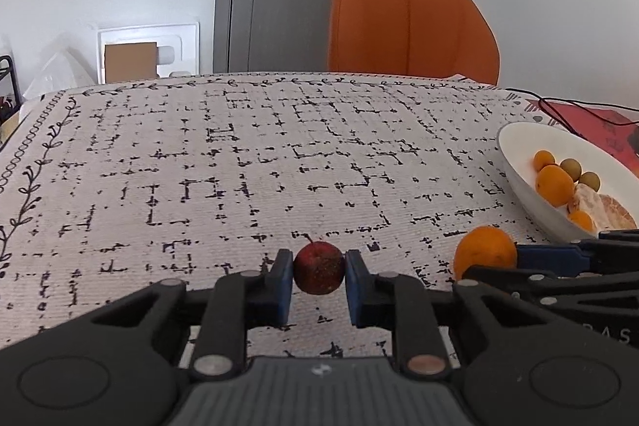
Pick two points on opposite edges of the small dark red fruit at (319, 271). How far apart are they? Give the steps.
Physical span ≈ 2.2 cm
Edges: (319, 240), (319, 295)
Apparent span = 295 − 240 = 55 px
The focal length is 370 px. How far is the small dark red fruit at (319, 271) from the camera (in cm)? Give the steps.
Distance = focal length × physical span ÷ apparent span = 370 × 2.2 ÷ 55 = 14.8 cm
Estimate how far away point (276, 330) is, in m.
0.17
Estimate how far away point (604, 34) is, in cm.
72.3
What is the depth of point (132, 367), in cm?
5.3
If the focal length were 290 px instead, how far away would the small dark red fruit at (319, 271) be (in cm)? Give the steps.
Distance = focal length × physical span ÷ apparent span = 290 × 2.2 ÷ 55 = 11.6 cm
